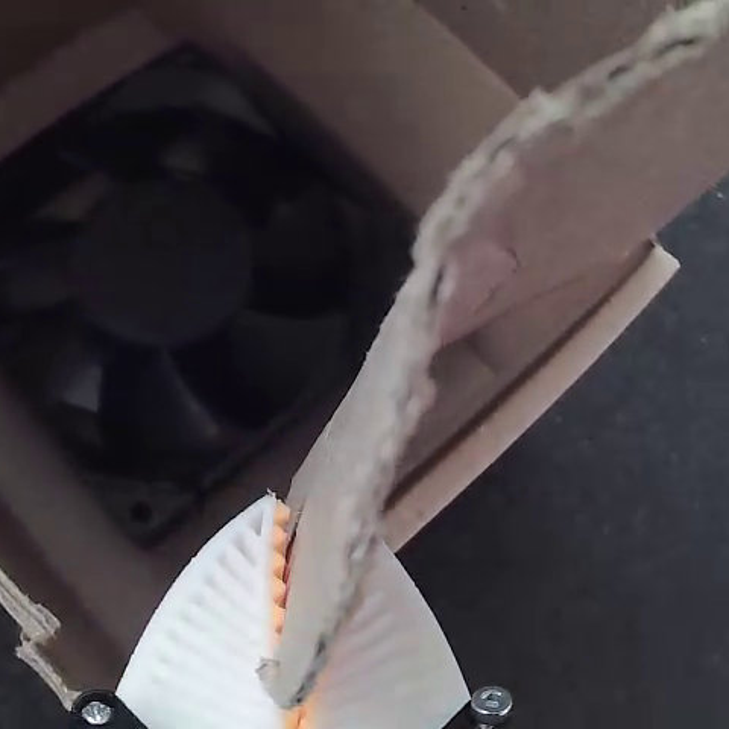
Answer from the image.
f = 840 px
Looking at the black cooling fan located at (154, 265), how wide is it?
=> 9.4 centimeters
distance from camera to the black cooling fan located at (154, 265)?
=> 20.1 centimeters
